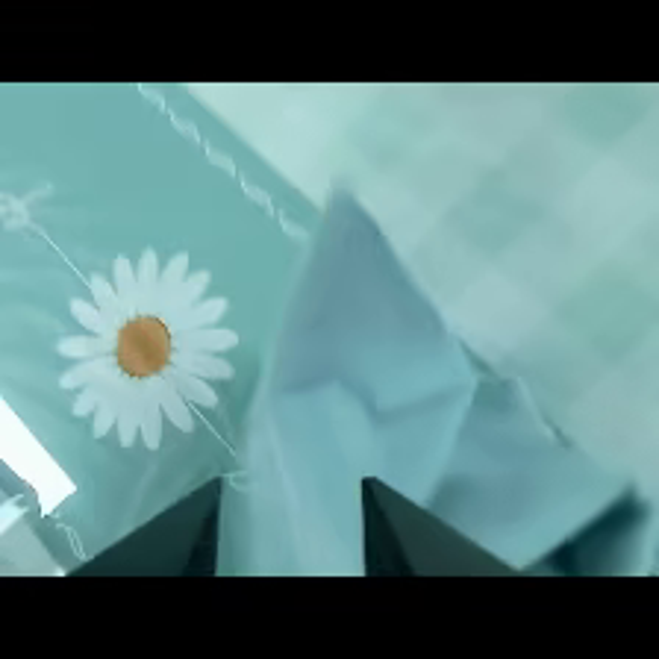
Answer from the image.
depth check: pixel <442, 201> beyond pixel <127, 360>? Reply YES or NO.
NO
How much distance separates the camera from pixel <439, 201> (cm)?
36.0 cm
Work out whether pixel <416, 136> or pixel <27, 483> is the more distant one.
Pixel <27, 483>
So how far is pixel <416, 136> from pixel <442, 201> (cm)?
4.1 cm
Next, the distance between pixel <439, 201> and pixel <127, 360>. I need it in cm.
20.7 cm
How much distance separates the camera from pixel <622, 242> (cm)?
32.6 cm
